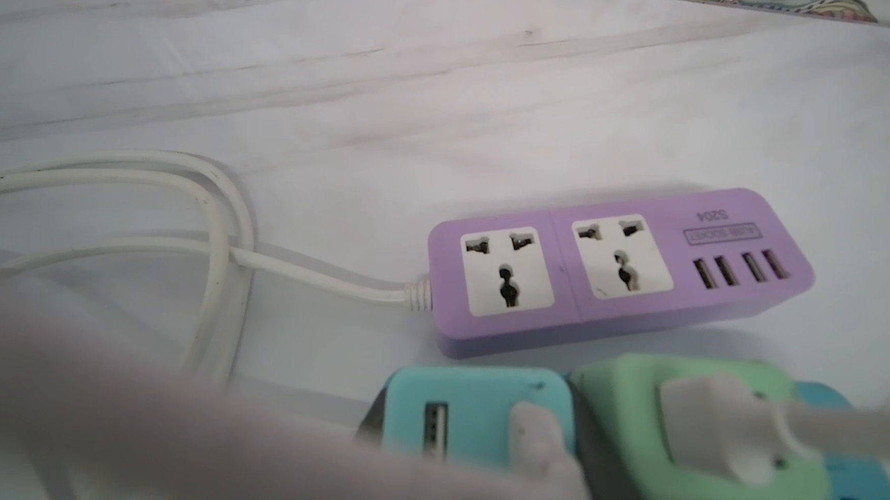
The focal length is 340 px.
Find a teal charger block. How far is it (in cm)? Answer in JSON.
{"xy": [479, 392], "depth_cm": 7.6}
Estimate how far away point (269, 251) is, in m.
0.173
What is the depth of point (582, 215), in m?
0.151
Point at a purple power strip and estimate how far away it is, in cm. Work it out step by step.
Pixel: (708, 256)
Endpoints: (432, 292), (794, 241)
Apparent span = √((794 − 432)² + (292 − 241)²) = 366 px
True span ≈ 15.4 cm
Distance from the camera = focal length × true span / apparent span = 340 × 15.4 / 366 = 14.3 cm
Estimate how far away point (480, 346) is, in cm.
13.4
